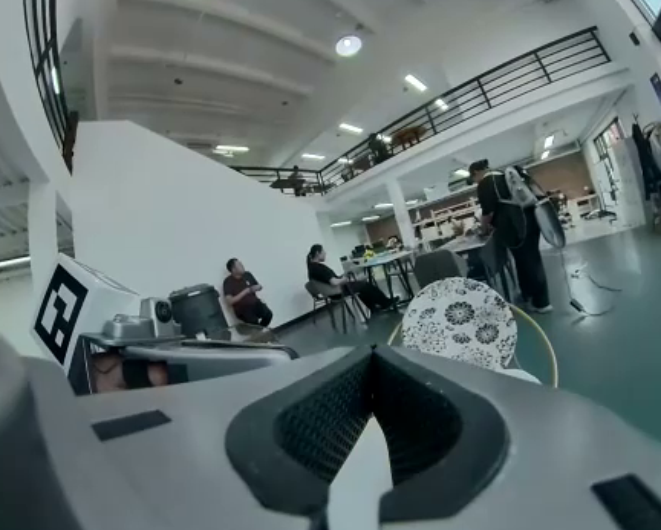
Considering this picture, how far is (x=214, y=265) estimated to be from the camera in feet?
10.158

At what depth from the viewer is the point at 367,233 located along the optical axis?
6.337 metres

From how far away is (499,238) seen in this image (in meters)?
1.709

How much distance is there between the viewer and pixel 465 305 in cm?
72.6

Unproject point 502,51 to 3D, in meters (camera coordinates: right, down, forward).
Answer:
(3.022, -3.890, 2.401)

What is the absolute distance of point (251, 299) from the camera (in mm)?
3083

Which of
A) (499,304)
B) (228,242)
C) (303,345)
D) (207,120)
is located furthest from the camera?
(207,120)

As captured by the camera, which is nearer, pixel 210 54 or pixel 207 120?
pixel 210 54

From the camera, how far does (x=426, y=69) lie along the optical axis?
11.559ft

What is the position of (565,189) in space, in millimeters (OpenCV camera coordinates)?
(5917, -1775, 3834)

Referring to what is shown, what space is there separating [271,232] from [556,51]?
5977 mm

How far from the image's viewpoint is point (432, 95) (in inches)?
150.76

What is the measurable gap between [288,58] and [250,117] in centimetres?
195.4

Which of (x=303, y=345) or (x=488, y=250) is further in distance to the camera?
(x=303, y=345)

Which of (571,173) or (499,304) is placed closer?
(499,304)

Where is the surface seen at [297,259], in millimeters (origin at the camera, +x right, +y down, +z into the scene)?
(-590, -91, 4186)

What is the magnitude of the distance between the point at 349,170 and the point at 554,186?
5513 mm

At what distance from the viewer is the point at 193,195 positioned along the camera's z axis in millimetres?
3080

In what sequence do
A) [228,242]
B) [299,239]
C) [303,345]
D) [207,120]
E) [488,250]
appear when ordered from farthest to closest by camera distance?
[207,120]
[299,239]
[228,242]
[303,345]
[488,250]

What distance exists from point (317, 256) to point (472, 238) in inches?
76.19

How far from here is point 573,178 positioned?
357.9 centimetres

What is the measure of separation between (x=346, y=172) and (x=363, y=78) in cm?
233.5

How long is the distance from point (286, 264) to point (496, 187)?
329.5 cm
